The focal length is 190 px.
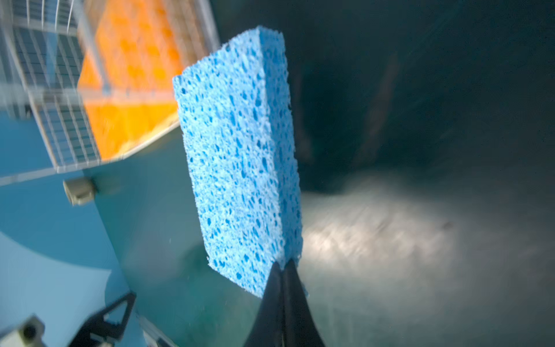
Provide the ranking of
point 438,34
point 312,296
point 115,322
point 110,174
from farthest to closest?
point 110,174 > point 115,322 > point 312,296 > point 438,34

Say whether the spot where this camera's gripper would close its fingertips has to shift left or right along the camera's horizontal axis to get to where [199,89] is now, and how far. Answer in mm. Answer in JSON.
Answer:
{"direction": "left", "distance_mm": 39}

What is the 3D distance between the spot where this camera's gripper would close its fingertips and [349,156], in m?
0.073

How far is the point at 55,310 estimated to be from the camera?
565 millimetres

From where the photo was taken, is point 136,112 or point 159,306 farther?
point 159,306

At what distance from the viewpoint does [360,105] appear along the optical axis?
108mm

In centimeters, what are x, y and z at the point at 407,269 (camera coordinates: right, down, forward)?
(7.6, 6.0, 11.5)

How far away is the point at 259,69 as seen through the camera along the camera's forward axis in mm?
73

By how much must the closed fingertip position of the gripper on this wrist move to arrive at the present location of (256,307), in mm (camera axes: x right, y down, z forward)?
(-24, 105, 125)

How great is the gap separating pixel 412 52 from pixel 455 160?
0.168 ft

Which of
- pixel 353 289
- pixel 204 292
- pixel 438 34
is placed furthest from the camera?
pixel 204 292

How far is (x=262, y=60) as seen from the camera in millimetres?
72

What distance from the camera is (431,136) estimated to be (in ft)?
0.308

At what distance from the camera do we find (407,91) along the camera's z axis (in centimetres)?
9.5

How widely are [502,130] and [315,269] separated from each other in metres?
0.135

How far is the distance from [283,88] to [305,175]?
0.072m

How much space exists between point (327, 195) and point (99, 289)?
872 mm

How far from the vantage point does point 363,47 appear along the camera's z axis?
0.331 ft

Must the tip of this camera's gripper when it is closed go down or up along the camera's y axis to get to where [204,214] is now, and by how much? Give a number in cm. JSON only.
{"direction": "up", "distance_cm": 1.8}

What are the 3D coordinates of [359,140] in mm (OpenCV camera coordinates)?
(47, -11, 113)

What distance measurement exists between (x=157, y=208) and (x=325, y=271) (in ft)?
0.952

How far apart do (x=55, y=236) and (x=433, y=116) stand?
3.000 feet

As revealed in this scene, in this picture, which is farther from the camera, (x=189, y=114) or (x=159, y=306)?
(x=159, y=306)

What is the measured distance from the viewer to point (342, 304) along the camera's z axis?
14.8 centimetres

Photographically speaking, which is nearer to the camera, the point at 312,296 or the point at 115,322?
the point at 312,296

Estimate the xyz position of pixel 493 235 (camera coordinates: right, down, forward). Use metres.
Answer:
(0.099, 0.033, 0.089)

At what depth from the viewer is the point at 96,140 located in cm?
30.6
